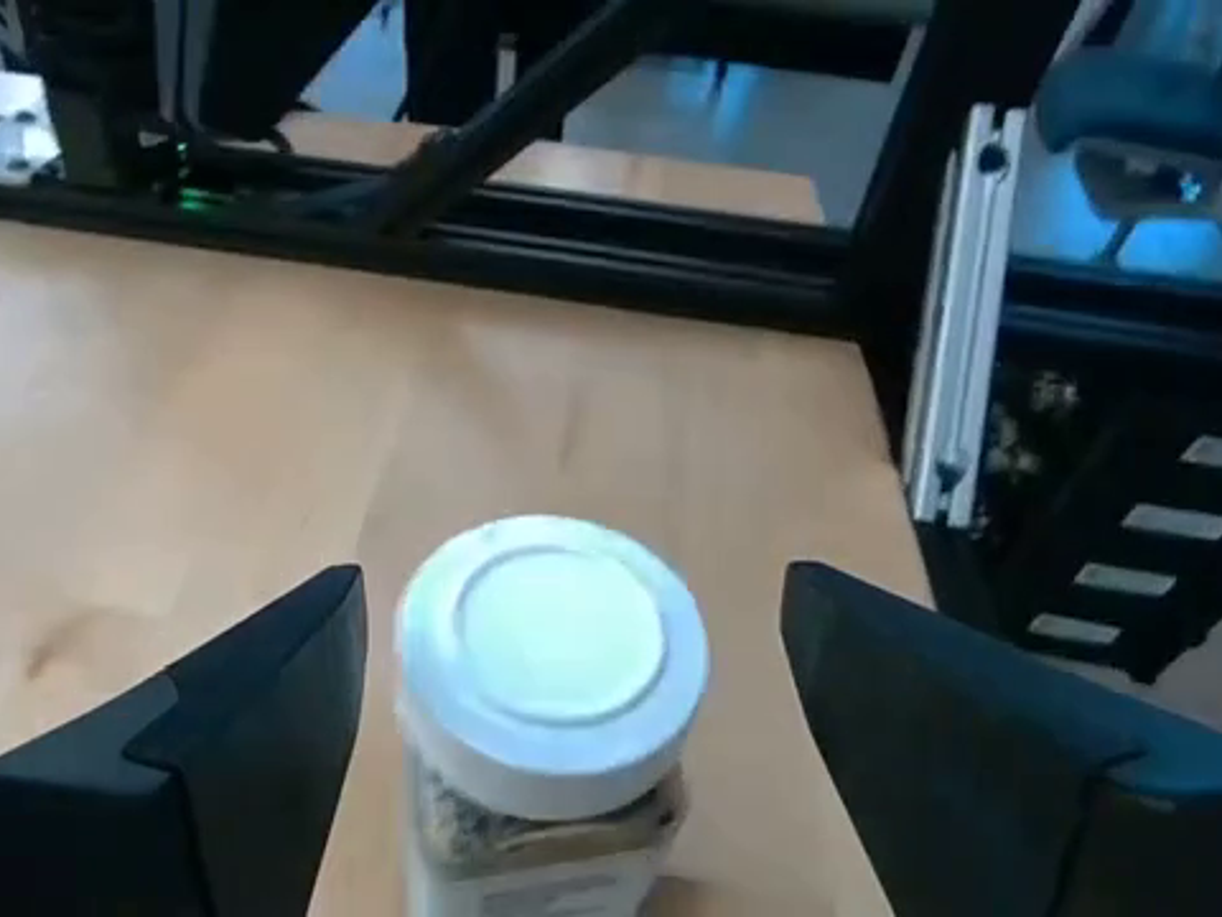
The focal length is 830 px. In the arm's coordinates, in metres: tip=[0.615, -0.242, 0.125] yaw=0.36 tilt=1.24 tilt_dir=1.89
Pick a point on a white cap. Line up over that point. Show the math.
White cap: at (553, 648)
Spot straight below the gripper: (555, 655)
Error right in the picture ≈ 0.000 m
Error up in the picture ≈ 0.001 m
Picture right, in the arm's axes = (cos(yaw), sin(yaw)) = (cos(0.36), sin(0.36)) = (0.936, 0.352)
Picture up, in the arm's axes = (-sin(yaw), cos(yaw)) = (-0.352, 0.936)
Move = error right × picture right + error up × picture up = 0.000 × (0.936, 0.352) + 0.001 × (-0.352, 0.936) = (0.000, 0.001) m
Target = tip + move = (0.615, -0.242) + (0.000, 0.001) = (0.615, -0.241) m
Distance to move = √(0.000² + 0.001²) = 0.001 m
Lined up to begin with (within 0.02 m)? 0.001 < 0.02, so yes
